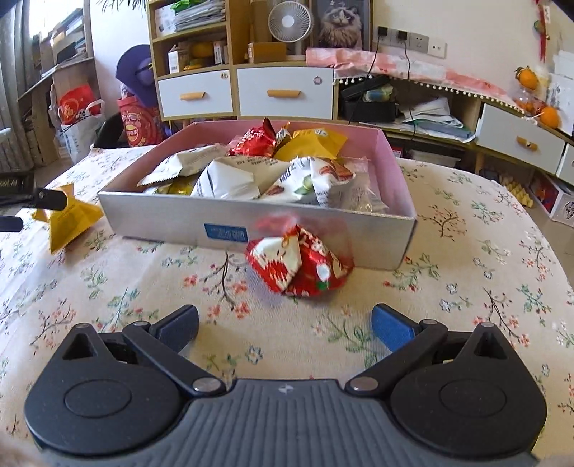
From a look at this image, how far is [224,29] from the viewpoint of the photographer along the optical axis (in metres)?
0.829

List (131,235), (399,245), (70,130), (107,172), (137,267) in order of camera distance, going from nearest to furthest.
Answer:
(399,245), (137,267), (131,235), (107,172), (70,130)

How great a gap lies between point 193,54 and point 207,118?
0.343 m

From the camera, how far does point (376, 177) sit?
0.280m

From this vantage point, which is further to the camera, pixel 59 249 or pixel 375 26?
pixel 375 26

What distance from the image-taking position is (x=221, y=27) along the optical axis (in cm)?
76.8

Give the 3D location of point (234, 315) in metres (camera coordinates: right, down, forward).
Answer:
(-0.030, 0.042, 0.154)

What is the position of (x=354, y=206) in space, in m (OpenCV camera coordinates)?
(0.047, -0.026, 0.176)

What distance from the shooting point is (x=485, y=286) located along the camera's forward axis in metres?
0.162

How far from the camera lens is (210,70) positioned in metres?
0.858

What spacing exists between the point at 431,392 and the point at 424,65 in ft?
3.434

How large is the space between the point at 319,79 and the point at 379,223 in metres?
0.857

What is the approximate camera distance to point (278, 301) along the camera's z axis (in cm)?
16.2

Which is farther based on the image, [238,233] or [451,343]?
[238,233]

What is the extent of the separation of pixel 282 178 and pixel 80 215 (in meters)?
0.208

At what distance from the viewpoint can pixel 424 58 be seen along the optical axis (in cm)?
82.8

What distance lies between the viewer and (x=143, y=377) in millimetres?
53

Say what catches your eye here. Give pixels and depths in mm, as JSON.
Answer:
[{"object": "small fan", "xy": [288, 21], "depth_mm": 760}, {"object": "box", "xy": [172, 221], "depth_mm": 188}, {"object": "tablecloth", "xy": [466, 287], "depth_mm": 163}, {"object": "red packet", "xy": [299, 266], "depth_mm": 149}]
